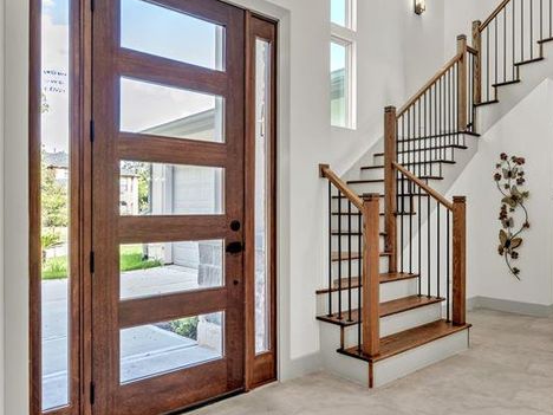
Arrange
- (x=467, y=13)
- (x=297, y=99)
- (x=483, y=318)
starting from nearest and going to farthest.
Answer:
(x=297, y=99)
(x=483, y=318)
(x=467, y=13)

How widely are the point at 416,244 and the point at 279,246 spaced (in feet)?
9.04

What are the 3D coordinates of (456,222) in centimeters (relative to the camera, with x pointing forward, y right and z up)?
(400, 160, -14)

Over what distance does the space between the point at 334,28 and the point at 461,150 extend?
1910 millimetres

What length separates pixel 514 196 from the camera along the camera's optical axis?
210 inches

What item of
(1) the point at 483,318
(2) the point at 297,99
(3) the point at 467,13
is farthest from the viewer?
(3) the point at 467,13

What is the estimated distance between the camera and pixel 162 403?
2.82 metres

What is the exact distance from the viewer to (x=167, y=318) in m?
2.87

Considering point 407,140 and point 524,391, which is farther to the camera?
point 407,140

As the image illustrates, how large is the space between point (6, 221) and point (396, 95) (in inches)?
186

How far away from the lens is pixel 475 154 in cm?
560

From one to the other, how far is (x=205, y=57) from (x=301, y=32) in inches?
33.2

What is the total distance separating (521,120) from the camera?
17.5ft

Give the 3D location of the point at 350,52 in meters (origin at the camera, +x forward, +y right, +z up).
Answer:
(5.39, 0.87, 1.77)

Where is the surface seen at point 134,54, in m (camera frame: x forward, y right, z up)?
(2.78, -0.78, 0.85)

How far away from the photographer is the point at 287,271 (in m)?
3.37

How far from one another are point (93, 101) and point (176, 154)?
1.75 feet

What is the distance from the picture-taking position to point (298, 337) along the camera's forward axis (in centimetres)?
344

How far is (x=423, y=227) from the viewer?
561cm

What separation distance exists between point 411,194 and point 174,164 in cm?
248

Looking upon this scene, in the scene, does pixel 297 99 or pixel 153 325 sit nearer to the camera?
pixel 153 325

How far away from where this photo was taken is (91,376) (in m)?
2.57

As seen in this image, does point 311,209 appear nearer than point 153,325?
No
